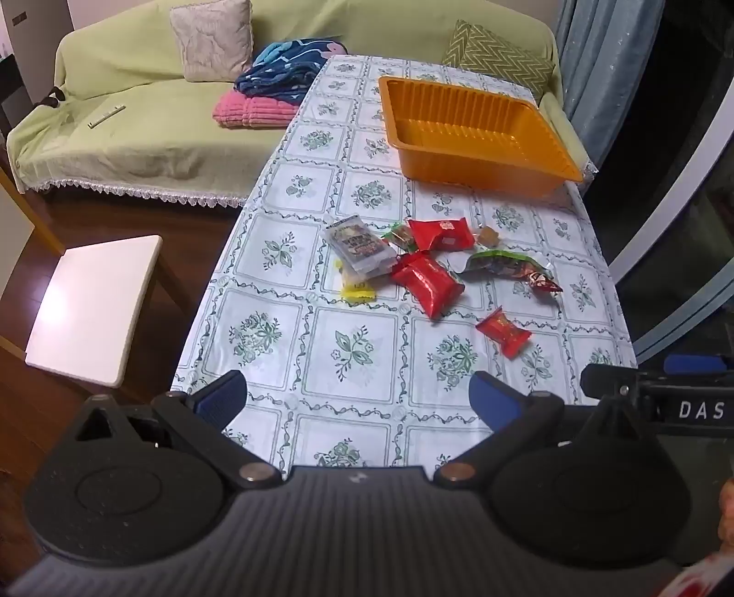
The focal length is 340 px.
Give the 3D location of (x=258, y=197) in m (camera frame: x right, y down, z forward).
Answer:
(-0.116, -0.110, 0.382)

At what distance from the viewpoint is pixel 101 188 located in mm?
1261

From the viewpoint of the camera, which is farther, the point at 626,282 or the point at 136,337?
the point at 626,282

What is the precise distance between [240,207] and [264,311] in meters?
1.179

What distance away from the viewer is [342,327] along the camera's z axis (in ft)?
1.002

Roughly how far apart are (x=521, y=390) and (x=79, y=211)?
6.910 ft

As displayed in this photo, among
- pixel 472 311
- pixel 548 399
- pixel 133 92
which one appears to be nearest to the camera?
pixel 548 399

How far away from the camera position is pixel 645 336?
0.845 metres

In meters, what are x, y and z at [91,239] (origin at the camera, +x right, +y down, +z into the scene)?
(-1.320, -0.251, 1.305)

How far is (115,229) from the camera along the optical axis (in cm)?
133.3

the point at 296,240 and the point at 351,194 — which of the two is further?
the point at 351,194

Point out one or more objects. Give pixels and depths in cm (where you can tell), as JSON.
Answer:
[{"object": "small red packet", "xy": [503, 331], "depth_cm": 29.5}, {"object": "larger red packet", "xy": [427, 281], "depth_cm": 30.7}, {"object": "white floral cloth", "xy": [348, 348], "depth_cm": 29.3}, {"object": "long green-edged packet", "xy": [509, 266], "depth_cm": 33.2}, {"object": "white stool", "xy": [92, 312], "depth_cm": 65.0}, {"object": "clear packet", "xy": [360, 250]}]

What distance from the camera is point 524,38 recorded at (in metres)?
0.988

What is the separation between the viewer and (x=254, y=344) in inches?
11.40

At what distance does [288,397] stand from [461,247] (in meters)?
0.229

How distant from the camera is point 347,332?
11.94 inches

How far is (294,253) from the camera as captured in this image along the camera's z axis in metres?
0.348

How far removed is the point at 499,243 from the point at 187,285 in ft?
3.788
